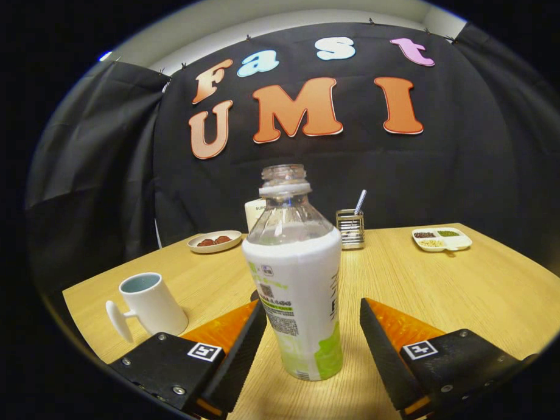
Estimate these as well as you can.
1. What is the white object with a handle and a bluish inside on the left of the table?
It is a mug.
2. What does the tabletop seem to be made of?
It seems to be made of light-coloured wood.
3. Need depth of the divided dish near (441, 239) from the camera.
355 mm.
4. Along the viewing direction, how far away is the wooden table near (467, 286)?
I'd estimate 182 mm.
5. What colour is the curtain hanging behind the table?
Black
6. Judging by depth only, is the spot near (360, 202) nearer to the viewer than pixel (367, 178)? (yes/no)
Yes
